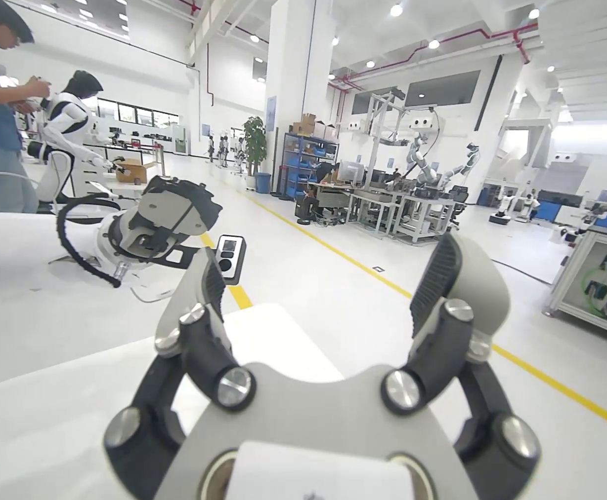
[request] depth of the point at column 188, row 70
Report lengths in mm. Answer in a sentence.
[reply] From where the picture was taken, the point at column 188, row 70 is about 6540 mm away.
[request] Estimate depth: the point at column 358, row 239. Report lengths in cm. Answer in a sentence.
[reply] The camera is separated from the point at column 358, row 239 by 357.5 cm.
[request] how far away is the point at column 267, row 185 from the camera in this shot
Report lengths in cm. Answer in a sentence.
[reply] The point at column 267, row 185 is at a depth of 541.1 cm.
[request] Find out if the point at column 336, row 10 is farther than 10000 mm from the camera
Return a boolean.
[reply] false
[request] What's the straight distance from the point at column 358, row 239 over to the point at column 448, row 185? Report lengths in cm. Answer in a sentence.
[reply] From the point at column 358, row 239 to the point at column 448, row 185 it is 218.1 cm.
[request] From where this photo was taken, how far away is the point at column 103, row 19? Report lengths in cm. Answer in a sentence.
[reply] From the viewpoint of this photo, the point at column 103, row 19 is 536.6 cm away.
